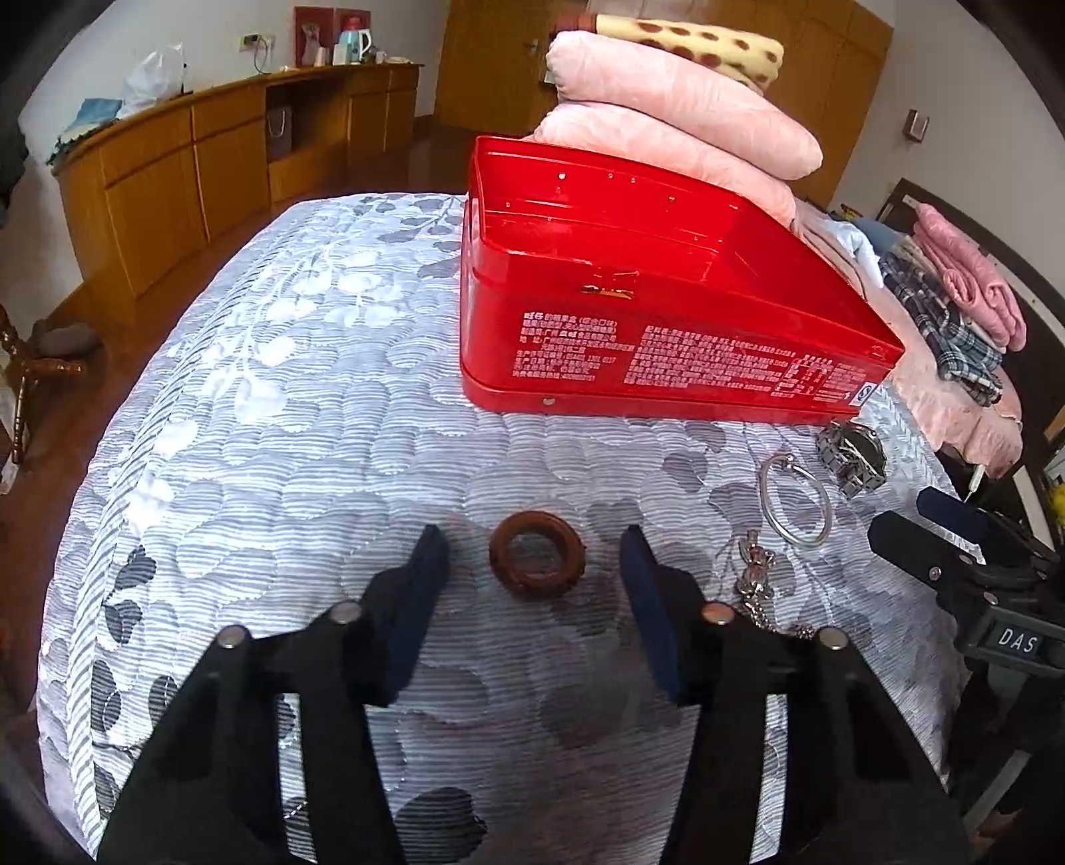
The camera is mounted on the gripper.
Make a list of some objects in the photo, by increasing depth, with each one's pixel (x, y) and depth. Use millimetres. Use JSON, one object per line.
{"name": "red metal box", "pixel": [592, 283], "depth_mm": 121}
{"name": "brown wooden ring", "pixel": [568, 543], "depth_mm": 126}
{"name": "silver chain bracelet", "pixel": [755, 589], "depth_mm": 131}
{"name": "silver wristwatch", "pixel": [852, 452], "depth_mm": 176}
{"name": "silver bangle bracelet", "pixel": [786, 461], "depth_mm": 181}
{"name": "pink folded quilt", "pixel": [607, 129], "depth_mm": 689}

